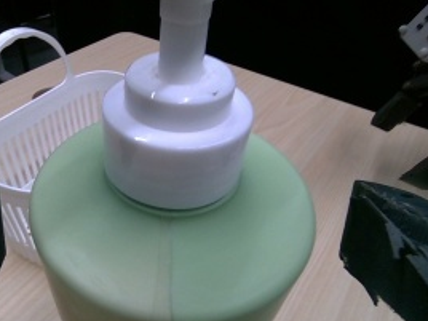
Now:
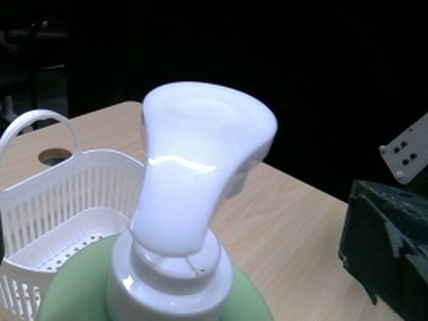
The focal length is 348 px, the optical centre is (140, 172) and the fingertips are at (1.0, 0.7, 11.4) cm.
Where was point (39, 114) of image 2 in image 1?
[18, 32]
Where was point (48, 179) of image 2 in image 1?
[42, 107]
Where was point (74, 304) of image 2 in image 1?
[72, 185]
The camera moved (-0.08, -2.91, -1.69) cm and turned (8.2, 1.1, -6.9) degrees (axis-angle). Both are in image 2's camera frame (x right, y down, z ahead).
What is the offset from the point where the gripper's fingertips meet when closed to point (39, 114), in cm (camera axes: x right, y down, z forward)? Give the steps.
Same point in image 1: (18, 32)
Lens distortion: small
Without the rotation = (18, 32) rotated by (-8.2, -1.1, 6.9) degrees = (31, 73)
Shift in y = 73 − 114 = -41 px
Pixels from centre = 73 − 172 = -99 px
Depth = (focal length × move down − pixels from centre × move ahead) / shift = (348 × (-2.91) − (-99) × (-1.69)) / (-41) = (-1012.68 − 167.31) / (-41) = -1179.99 / (-41) = 28.8 cm
Right of the camera = (x − centre x) × depth / focal length = (39 − 140) × 28.8 / 348 = -8.4 cm
Down from the camera = (y − centre y) × depth / focal length = (114 − 172) × 28.8 / 348 = -4.8 cm
From the fingertips = (right, down, depth) − fingertips = (-8.4, -4.8, 28.8) − (1.0, 0.7, 11.4) = (-9.4, -5.5, 17.4) cm
Between the fingers? no
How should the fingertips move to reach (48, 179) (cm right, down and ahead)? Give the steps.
Same point in image 1: (42, 107)
Lens distortion: small
Without the rotation = (42, 107) rotated by (-8.2, -1.1, 6.9) degrees = (42, 146)
Shift in y = 146 − 179 = -33 px
Pixels from centre = 146 − 172 = -26 px
Depth = (focal length × move down − pixels from centre × move ahead) / shift = (348 × (-2.91) − (-26) × (-1.69)) / (-33) = (-1012.68 − 43.94) / (-33) = -1056.62 / (-33) = 32.0 cm
Right of the camera = (x − centre x) × depth / focal length = (48 − 140) × 32.0 / 348 = -8.5 cm
Down from the camera = (y − centre y) × depth / focal length = (179 − 172) × 32.0 / 348 = 0.6 cm
From the fingertips = (right, down, depth) − fingertips = (-8.5, 0.6, 32.0) − (1.0, 0.7, 11.4) = (-9.5, -0.1, 20.6) cm
Between the fingers? no
